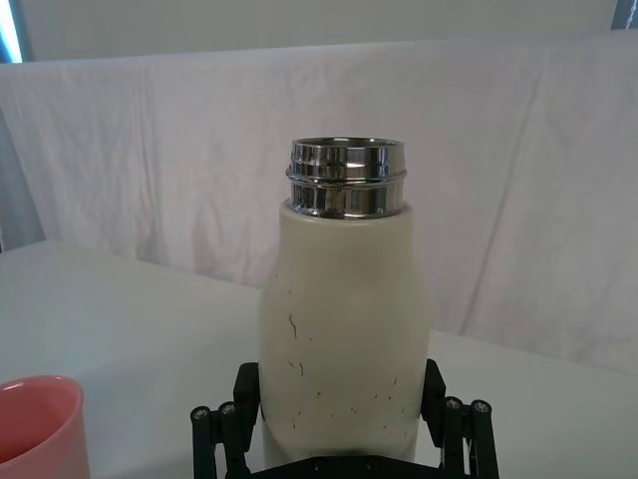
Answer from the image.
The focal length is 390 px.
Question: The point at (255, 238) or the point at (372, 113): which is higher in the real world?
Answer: the point at (372, 113)

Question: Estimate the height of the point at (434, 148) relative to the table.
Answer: 18.9 cm

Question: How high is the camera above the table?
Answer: 23.5 cm

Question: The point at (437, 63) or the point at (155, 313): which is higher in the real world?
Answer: the point at (437, 63)

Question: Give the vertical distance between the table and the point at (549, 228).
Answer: 11.4 cm

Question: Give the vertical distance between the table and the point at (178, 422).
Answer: 0.0 cm

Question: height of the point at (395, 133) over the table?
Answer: 20.3 cm

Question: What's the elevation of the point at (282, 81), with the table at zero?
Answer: 26.3 cm

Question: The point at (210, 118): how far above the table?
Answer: 21.5 cm

